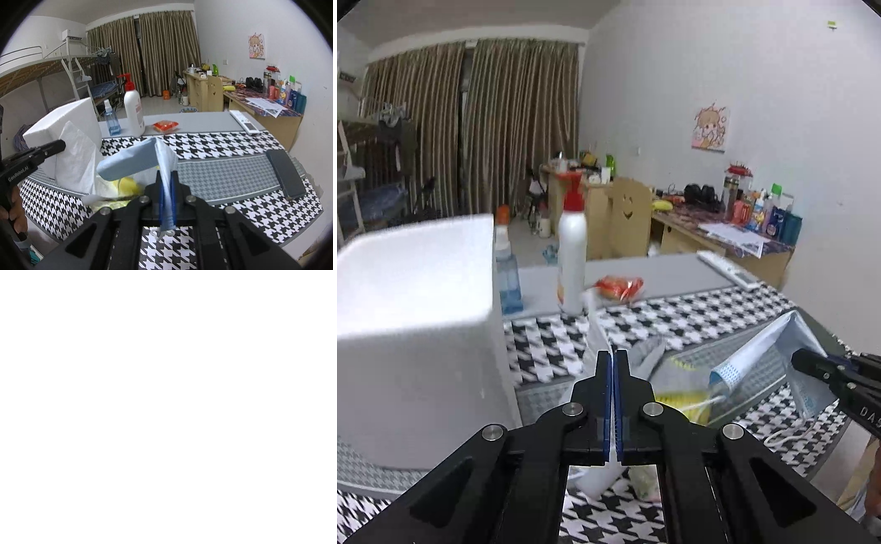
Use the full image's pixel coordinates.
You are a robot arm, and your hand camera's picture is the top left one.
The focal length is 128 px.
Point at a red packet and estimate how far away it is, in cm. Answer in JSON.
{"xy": [165, 126], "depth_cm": 40.6}
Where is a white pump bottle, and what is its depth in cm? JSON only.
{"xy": [134, 112], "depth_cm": 35.9}
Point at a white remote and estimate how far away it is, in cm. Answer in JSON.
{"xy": [244, 121], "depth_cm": 40.5}
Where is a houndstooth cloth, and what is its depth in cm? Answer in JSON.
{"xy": [218, 145], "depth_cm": 33.6}
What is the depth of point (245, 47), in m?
1.044
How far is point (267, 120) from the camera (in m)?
0.526
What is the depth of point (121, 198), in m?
0.199
